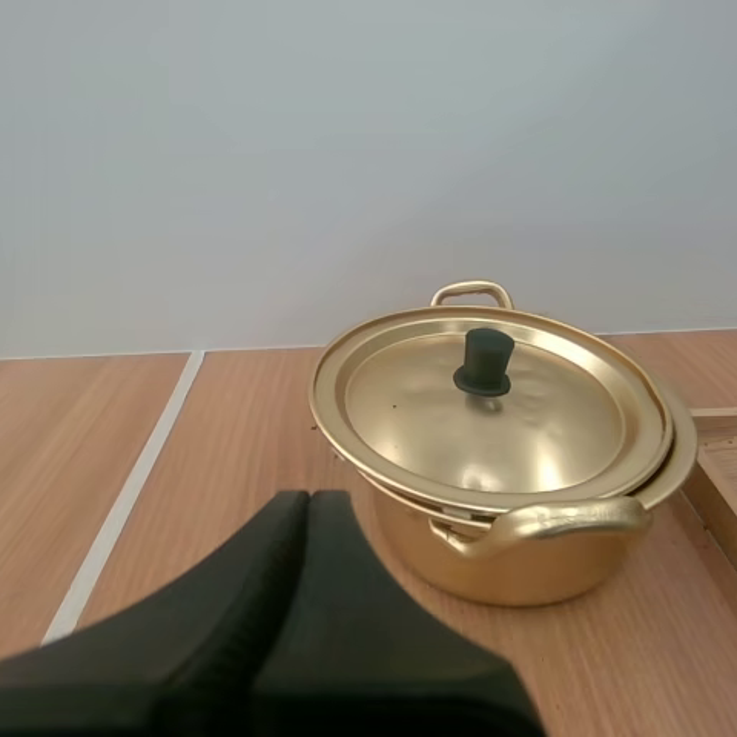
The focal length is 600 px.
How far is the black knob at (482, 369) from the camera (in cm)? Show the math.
Actual size: about 3.1 cm
Edge pixels: (481, 394), (486, 328)
Apparent size = sqrt((486 - 481)^2 + (394 - 328)^2) = 66 px
Depth = focal length * actual size / apparent size = 600 * 3.1 / 66 = 28.2 cm
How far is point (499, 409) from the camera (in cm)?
27.2
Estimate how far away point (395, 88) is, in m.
0.405
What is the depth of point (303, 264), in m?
0.469
